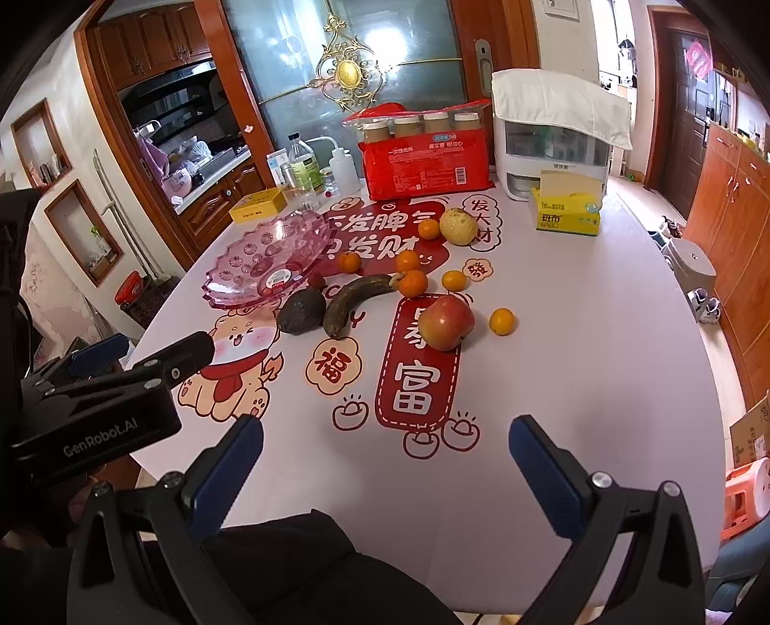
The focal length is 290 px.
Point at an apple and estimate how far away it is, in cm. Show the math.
Pixel: (447, 319)
Edge pixels: (426, 342), (465, 303)
Size in the image = sqrt((465 - 426)^2 + (342 - 303)^2) = 55 px
Actual size ≈ 6.7 cm
Depth = focal length * actual size / size in the image = 290 * 6.7 / 55 = 35.3 cm
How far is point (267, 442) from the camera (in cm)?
33.7
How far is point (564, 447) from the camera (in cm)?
26.1
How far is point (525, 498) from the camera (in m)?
0.240
